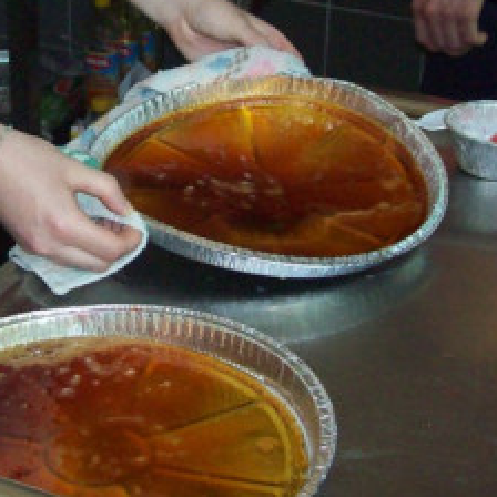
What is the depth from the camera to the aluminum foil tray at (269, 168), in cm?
126.9
